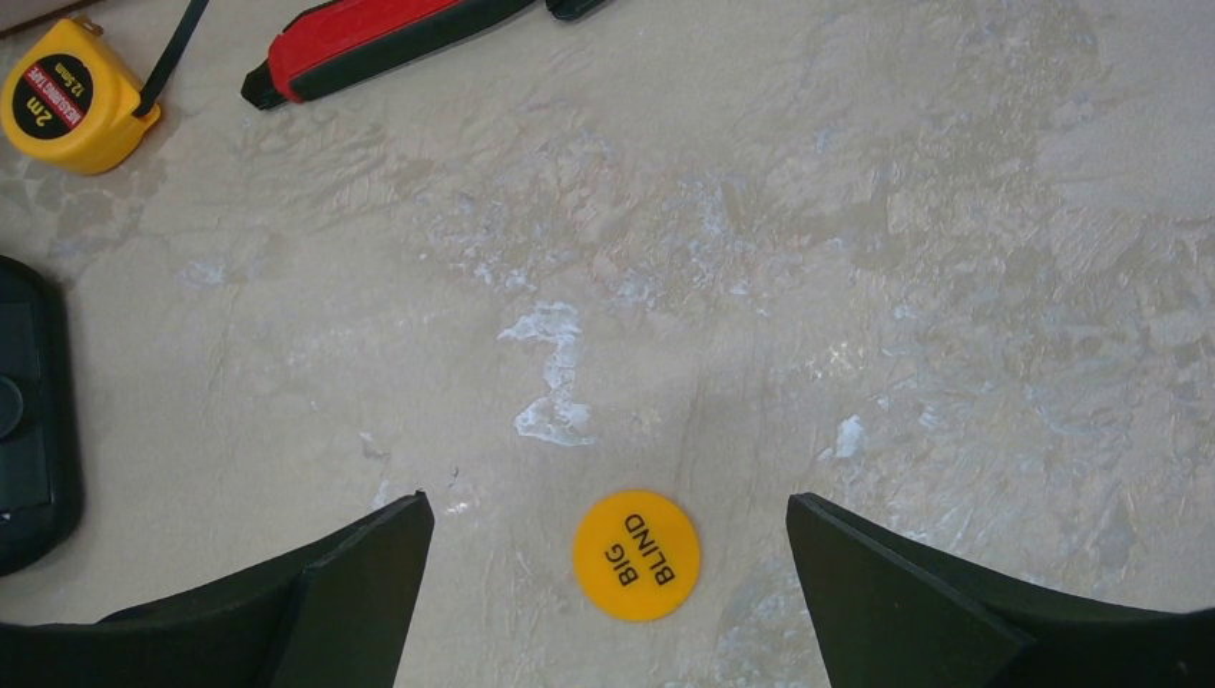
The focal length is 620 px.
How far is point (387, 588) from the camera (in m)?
0.12
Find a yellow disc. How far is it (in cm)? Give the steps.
Pixel: (635, 541)
Endpoints: (636, 490), (636, 621)
Span in the image = 621 - 490 = 131 px
Actual span ≈ 4.9 cm
Distance from the camera = focal length * actual span / span in the image = 620 * 4.9 / 131 = 23.2 cm
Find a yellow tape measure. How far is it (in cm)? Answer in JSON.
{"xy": [82, 111], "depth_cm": 26.9}
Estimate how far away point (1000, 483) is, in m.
0.23
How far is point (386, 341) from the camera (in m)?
0.26
